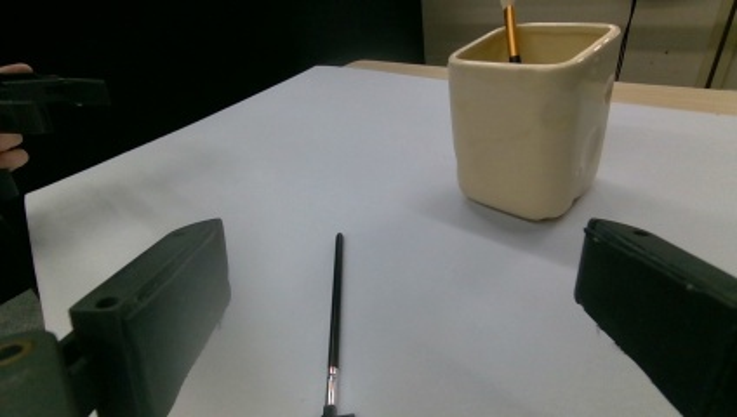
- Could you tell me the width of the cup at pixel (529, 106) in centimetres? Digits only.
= 9.4
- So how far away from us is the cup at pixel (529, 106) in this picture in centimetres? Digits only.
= 20.8
